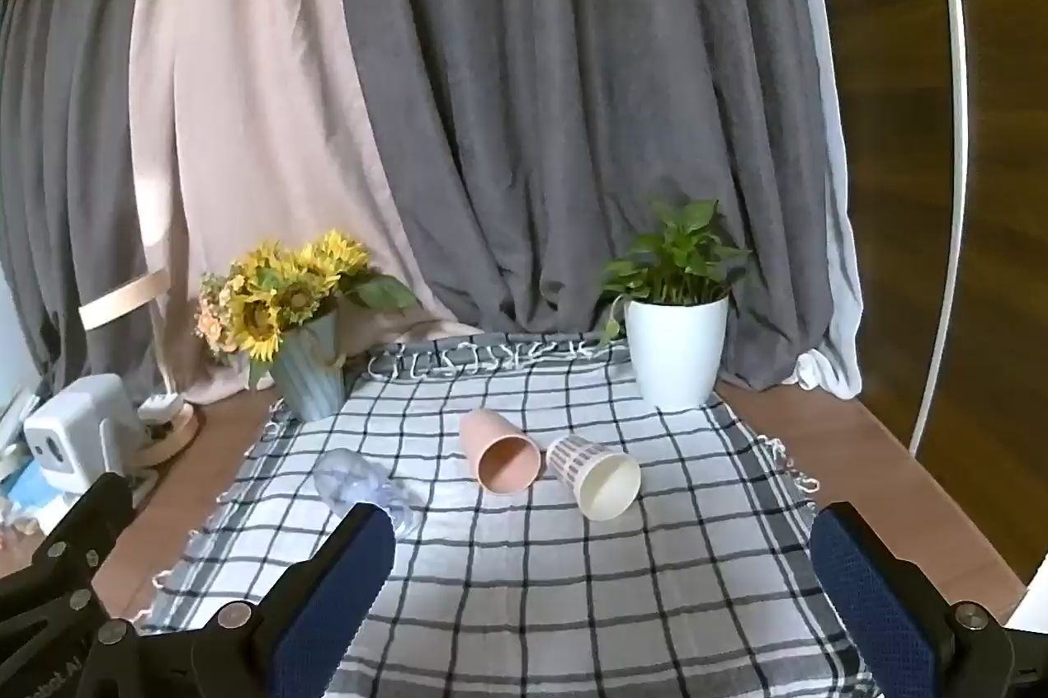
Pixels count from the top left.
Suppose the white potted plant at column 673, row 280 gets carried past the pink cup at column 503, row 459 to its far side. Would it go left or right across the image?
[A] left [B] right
A
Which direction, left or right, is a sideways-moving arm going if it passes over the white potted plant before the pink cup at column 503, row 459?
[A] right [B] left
B
